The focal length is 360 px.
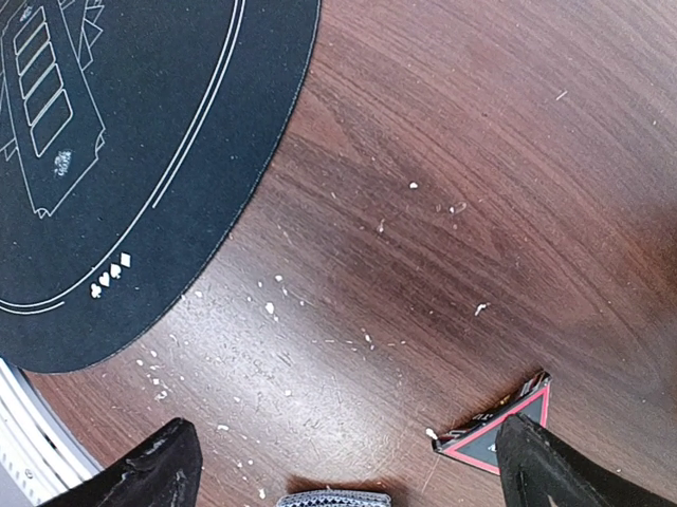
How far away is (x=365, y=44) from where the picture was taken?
0.171 metres

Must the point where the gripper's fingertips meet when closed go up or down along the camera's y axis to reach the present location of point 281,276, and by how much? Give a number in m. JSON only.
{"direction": "up", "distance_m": 0.042}

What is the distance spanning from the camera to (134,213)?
7.08 inches

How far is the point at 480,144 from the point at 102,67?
0.247 meters

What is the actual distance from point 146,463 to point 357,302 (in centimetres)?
11.8

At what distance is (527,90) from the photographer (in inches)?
6.33

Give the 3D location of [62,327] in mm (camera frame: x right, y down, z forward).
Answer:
(-187, 52, 185)

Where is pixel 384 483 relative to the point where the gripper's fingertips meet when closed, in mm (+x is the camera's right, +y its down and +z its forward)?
(20, 70, 72)

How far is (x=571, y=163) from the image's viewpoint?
15.8 centimetres

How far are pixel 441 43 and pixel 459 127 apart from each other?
0.050m

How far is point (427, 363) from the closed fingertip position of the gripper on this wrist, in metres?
0.082

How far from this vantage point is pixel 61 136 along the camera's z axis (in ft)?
0.621

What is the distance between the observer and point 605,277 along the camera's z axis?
154mm

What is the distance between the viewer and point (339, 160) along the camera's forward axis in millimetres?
171

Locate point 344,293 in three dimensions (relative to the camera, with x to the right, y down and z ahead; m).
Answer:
(0.000, 0.020, 0.169)

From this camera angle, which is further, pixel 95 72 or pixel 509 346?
pixel 95 72

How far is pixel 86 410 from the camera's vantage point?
0.185 m

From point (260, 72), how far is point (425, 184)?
105 millimetres

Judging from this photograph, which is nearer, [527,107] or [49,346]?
[527,107]

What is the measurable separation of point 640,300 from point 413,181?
14.6 centimetres

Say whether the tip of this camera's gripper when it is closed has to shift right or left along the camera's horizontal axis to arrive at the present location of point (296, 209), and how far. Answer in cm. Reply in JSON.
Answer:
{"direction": "left", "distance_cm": 2.4}

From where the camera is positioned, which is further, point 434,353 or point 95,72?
point 95,72

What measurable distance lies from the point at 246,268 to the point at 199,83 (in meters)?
0.109

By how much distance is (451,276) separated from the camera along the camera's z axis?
16.4 cm

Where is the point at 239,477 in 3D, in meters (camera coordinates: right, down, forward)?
(-0.060, 0.131, 0.173)
